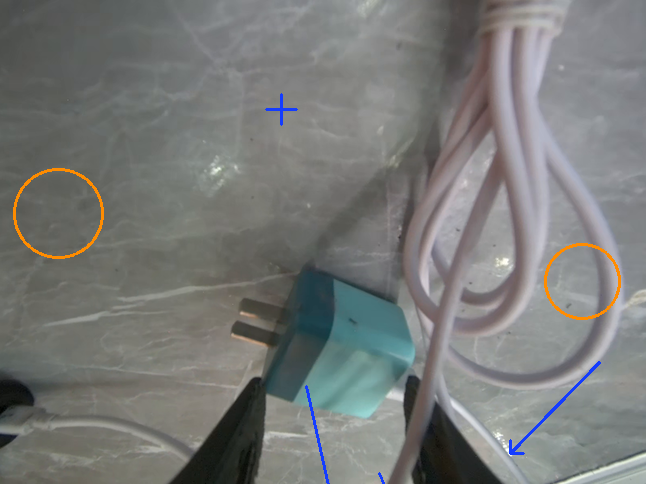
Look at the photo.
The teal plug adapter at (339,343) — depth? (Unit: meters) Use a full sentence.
The camera depth at the teal plug adapter at (339,343) is 0.087 m.
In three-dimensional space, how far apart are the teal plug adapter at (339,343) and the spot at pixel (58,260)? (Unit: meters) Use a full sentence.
A straight line from the teal plug adapter at (339,343) to the spot at pixel (58,260) would be 0.111 m long.
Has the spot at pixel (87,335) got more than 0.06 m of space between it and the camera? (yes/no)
Yes
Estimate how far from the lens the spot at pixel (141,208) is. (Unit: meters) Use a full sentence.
Judging by eye, the spot at pixel (141,208) is 0.098 m from the camera.
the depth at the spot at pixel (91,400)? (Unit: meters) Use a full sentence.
Seen from the camera, the spot at pixel (91,400) lies at a depth of 0.149 m.
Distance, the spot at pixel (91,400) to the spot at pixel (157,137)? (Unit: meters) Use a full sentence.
A string stretched from the spot at pixel (91,400) to the spot at pixel (157,137) would measure 0.143 m.
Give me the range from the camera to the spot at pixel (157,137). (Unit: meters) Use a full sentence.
The camera is separated from the spot at pixel (157,137) by 0.087 m.
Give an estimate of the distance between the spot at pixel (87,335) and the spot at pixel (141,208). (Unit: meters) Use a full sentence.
From the spot at pixel (87,335) to the spot at pixel (141,208) it is 0.071 m.
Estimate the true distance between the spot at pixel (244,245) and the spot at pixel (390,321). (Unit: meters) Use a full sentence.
The straight-line distance between the spot at pixel (244,245) and the spot at pixel (390,321) is 0.060 m.
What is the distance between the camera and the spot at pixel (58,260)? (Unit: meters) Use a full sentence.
The camera's distance to the spot at pixel (58,260) comes out to 0.110 m.
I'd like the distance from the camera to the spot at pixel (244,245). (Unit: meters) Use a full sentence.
Seen from the camera, the spot at pixel (244,245) lies at a depth of 0.103 m.
